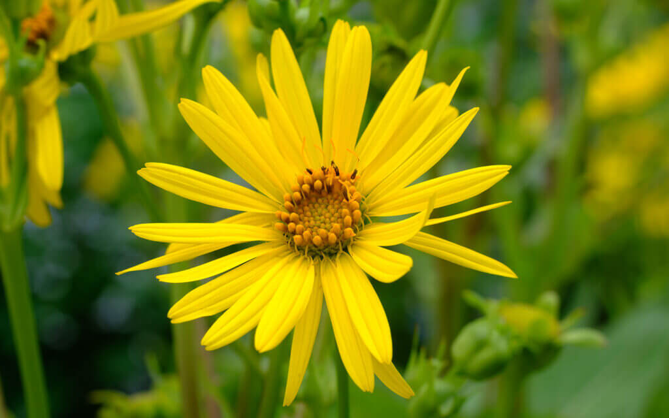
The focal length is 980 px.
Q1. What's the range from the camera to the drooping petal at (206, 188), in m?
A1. It's roughly 0.186 m from the lens.

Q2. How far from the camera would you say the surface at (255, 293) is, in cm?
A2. About 18.0 cm from the camera.

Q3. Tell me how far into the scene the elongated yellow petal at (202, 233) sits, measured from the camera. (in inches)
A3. Roughly 7.0 in.

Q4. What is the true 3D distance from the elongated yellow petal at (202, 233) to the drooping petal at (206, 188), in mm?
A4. Roughly 11 mm.

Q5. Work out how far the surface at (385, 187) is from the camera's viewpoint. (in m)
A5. The surface at (385, 187) sits about 0.197 m away.

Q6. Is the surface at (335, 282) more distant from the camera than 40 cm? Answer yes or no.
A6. no

